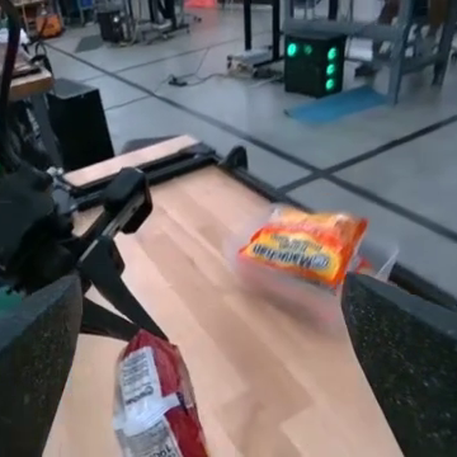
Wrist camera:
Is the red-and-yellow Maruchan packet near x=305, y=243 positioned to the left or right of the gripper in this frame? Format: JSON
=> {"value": "right"}
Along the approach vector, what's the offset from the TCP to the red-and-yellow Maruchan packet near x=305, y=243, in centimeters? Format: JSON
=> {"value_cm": 35.8}
